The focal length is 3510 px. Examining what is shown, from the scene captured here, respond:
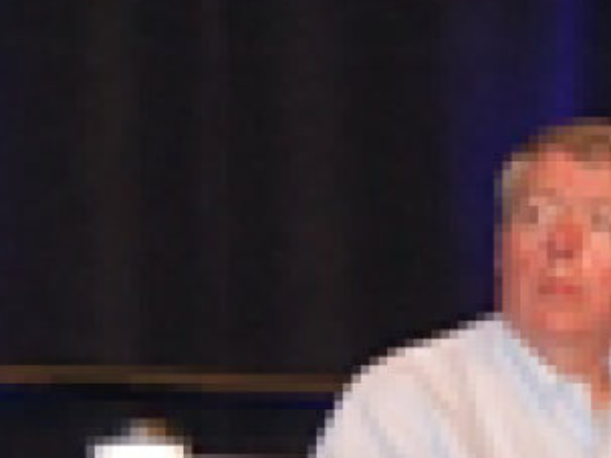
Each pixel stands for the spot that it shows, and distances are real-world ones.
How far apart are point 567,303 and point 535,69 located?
226 cm

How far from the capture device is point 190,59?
219 inches

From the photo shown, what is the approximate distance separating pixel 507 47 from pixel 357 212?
15.1 inches

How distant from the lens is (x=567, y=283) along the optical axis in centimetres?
352

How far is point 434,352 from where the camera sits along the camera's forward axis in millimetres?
3516

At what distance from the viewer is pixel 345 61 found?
18.5 ft

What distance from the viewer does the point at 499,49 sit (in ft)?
18.8

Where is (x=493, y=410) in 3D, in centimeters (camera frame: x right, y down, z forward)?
(19, 18, 350)

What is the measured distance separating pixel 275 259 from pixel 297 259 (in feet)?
0.12

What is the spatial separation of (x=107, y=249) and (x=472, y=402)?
2.06m

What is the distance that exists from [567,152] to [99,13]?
2.10 meters

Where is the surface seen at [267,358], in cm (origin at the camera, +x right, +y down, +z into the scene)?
(-6, 20, 555)

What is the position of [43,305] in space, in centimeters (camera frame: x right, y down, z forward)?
(-40, 12, 551)

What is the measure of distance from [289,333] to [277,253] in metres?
0.13

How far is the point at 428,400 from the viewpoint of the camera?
3421 mm

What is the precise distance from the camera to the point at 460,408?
11.4 feet

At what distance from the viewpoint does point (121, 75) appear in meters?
5.54

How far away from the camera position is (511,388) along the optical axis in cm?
355
